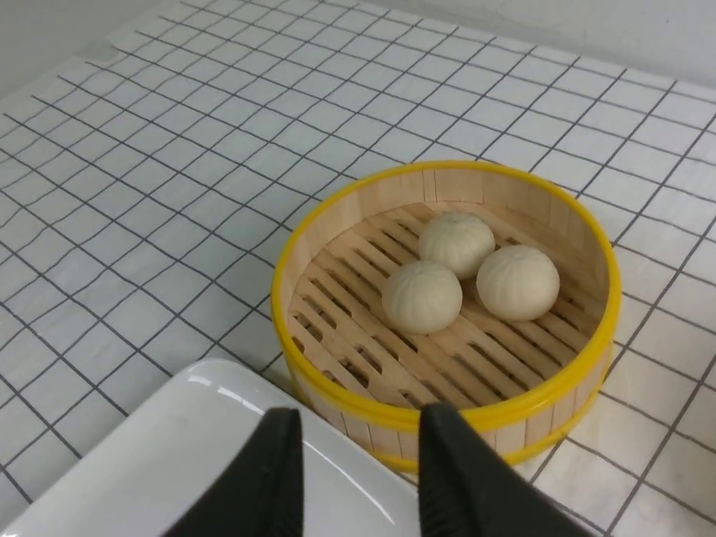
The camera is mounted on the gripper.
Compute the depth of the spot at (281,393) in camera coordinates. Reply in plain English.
Measured from the camera, the spot at (281,393) is 0.44m away.
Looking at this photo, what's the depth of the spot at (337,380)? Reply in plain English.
The range from the camera to the spot at (337,380) is 0.44m.
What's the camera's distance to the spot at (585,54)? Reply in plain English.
Along the camera's viewing axis, the spot at (585,54) is 0.68m out.
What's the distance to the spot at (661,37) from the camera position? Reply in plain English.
The camera sees the spot at (661,37) at a depth of 0.62m.
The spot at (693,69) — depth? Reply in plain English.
Measured from the camera, the spot at (693,69) is 0.61m away.
